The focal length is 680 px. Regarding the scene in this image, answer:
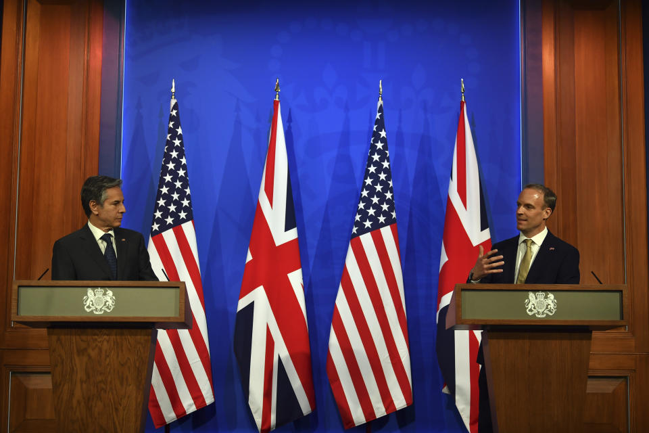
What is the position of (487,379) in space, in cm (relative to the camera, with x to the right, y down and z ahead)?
(70, 70, 293)

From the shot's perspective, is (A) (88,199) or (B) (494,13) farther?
(B) (494,13)

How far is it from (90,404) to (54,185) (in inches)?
88.4

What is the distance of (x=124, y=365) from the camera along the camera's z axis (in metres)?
2.93

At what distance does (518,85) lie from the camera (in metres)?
4.91

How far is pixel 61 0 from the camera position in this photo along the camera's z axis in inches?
192

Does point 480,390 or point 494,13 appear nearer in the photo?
point 480,390

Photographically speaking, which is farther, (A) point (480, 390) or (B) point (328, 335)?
(B) point (328, 335)

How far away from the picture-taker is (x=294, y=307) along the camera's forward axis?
4441 millimetres

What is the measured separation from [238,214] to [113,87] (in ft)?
4.10

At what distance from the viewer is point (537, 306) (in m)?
2.75

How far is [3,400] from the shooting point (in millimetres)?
4520

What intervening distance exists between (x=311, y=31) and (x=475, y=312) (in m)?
2.93

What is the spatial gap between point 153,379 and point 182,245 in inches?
33.8

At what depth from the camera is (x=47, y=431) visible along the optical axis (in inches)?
177

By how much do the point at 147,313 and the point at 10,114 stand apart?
8.57ft

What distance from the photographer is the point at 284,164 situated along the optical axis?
15.0ft

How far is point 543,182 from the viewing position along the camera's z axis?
4.67 m

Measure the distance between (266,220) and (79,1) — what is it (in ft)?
6.93

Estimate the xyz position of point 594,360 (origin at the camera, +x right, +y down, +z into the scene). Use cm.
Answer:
(178, 95, 451)

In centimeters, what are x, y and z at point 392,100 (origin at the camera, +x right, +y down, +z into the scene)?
(49, -83, 492)
